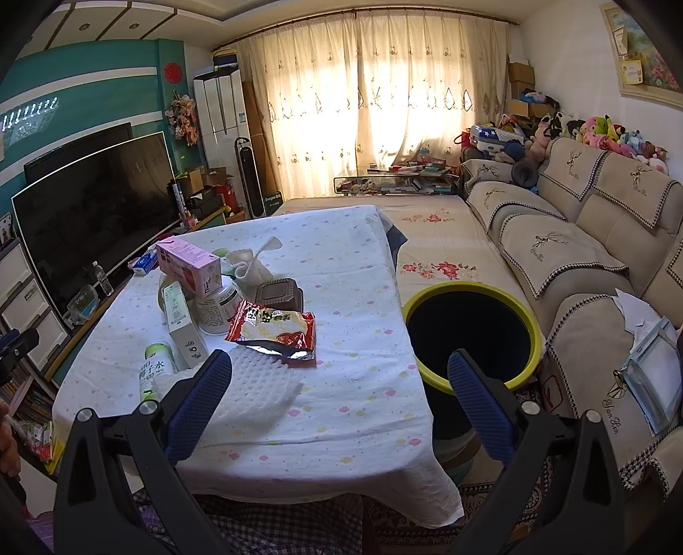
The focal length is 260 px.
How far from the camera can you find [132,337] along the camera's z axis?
13.46 inches

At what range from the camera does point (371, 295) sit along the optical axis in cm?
37.6

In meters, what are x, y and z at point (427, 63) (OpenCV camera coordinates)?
(0.915, -2.254, 1.927)

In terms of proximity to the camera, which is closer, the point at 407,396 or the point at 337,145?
the point at 407,396

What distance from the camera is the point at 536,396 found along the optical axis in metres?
0.791

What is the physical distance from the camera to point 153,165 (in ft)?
5.330

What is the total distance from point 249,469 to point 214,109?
2963mm

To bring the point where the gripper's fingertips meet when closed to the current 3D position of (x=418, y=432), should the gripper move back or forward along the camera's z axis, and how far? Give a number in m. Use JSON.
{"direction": "forward", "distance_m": 0.075}

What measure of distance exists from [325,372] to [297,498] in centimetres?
14.3

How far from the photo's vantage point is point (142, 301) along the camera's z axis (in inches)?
16.92

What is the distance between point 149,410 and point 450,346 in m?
0.518

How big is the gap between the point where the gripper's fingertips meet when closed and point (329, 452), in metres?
0.138

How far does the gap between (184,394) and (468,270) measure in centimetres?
141.8

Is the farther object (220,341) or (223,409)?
(220,341)

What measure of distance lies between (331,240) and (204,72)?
279.6cm

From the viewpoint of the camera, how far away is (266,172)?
2.764 metres

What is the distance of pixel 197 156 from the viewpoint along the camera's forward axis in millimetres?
2315

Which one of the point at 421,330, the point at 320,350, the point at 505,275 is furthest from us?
the point at 505,275

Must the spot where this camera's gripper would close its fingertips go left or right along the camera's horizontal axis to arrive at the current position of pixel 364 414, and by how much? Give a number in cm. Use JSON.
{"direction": "right", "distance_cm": 2.3}

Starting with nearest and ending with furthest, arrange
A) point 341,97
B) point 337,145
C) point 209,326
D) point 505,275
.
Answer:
point 209,326 → point 505,275 → point 341,97 → point 337,145

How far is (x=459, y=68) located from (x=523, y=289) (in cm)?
244.3

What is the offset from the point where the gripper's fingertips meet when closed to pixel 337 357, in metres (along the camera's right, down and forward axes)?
(-0.003, 0.052, 0.163)

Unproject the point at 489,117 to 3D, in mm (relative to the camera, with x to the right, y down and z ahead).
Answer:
(1624, -1752, 2085)

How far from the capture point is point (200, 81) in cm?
184.2

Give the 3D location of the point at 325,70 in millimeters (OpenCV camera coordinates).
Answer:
(-150, -2264, 2173)

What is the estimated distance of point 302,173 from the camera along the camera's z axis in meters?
2.897

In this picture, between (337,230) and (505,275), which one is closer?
(337,230)
